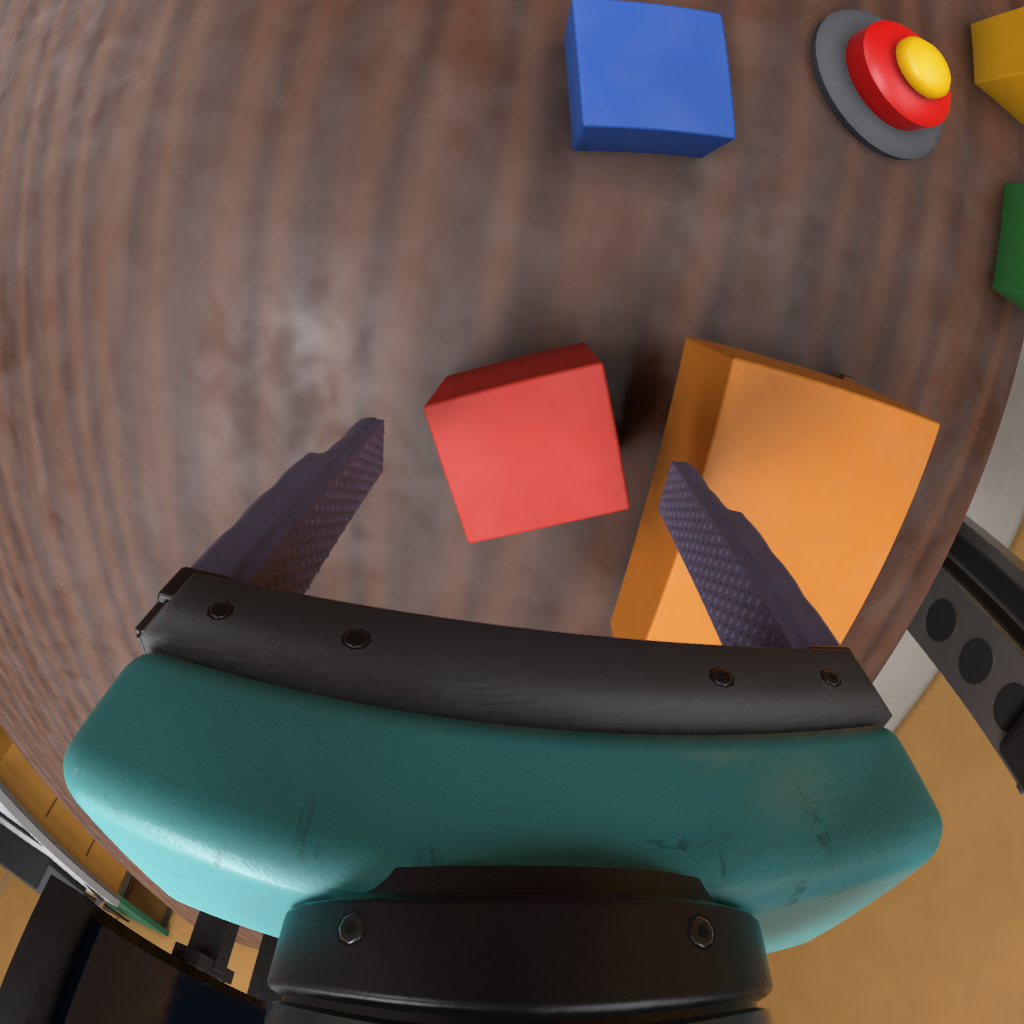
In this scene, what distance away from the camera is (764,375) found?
193mm

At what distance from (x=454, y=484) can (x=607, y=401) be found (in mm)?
88

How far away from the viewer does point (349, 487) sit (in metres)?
0.16

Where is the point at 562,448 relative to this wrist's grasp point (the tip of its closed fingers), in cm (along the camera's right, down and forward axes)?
(1.9, -1.2, 3.7)

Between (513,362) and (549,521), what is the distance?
0.314 feet

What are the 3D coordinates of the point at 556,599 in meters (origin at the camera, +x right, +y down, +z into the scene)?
(0.034, 0.067, 0.378)

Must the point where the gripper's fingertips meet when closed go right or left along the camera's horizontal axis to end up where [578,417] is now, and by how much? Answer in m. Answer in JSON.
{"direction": "right", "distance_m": 0.026}

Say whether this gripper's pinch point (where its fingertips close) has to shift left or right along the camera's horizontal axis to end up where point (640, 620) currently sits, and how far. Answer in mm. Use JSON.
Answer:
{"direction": "right", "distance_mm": 68}

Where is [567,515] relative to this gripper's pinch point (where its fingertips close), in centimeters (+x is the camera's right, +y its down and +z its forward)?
(2.3, 2.2, 5.3)

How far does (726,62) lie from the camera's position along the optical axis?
163mm

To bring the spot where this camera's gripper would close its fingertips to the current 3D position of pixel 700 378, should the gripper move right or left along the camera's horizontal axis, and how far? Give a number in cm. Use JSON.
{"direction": "right", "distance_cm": 8.7}

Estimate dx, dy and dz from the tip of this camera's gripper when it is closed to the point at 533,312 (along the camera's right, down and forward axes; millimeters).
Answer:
(7, -100, 76)

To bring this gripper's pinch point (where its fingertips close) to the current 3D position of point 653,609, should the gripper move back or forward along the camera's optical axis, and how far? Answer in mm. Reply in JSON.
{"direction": "forward", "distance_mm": 50}

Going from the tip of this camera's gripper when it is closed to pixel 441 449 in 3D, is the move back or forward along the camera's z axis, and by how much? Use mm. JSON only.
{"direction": "forward", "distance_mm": 38}

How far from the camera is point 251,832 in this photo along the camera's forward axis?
0.04 metres

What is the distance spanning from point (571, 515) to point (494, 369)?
94 millimetres

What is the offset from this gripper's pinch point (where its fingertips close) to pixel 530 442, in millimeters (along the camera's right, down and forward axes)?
(3, -14, 36)

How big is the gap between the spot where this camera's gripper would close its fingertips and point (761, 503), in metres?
0.12

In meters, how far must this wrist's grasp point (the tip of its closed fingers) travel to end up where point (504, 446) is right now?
0.04

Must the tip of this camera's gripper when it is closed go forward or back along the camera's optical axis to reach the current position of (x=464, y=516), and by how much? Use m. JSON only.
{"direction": "forward", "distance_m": 0.055}
